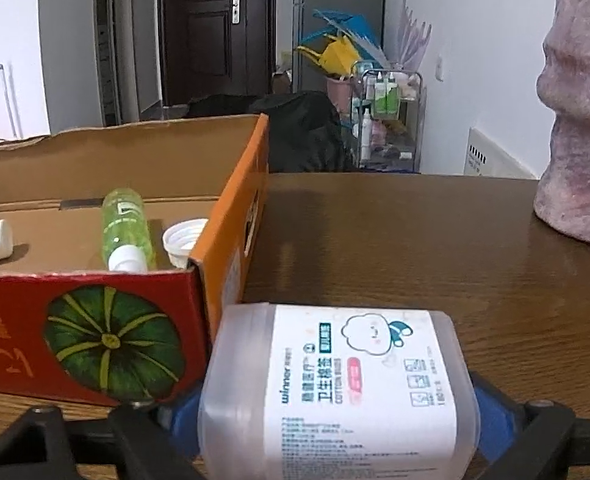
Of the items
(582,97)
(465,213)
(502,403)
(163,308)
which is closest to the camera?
(502,403)

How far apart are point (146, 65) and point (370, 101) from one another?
2.976 m

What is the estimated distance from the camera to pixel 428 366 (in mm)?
122

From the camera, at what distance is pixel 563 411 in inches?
3.09

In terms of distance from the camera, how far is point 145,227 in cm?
27.2

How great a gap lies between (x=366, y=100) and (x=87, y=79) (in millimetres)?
2131

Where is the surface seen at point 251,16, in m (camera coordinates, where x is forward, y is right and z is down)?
(4.028, -0.467, -2.169)

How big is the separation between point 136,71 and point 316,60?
1947 millimetres

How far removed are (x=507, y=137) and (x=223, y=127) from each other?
903 mm

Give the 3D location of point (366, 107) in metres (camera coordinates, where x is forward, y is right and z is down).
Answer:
(1.750, 0.276, -0.530)

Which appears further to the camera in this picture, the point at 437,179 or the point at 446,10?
the point at 446,10

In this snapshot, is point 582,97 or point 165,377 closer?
point 165,377

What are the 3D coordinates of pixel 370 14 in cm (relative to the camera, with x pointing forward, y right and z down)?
(251.7, 42.9, -138.9)

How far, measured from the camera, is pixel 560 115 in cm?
30.0

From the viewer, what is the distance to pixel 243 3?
3.968 m

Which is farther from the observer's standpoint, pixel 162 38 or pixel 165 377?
pixel 162 38

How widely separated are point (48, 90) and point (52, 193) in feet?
7.999

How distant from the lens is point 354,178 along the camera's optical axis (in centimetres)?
41.5

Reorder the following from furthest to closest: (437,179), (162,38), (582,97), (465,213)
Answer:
(162,38)
(437,179)
(465,213)
(582,97)

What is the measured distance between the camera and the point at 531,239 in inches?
12.11

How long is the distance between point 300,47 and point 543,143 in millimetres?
1877

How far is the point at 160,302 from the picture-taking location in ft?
0.478

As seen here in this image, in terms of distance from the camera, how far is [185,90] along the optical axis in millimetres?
4347
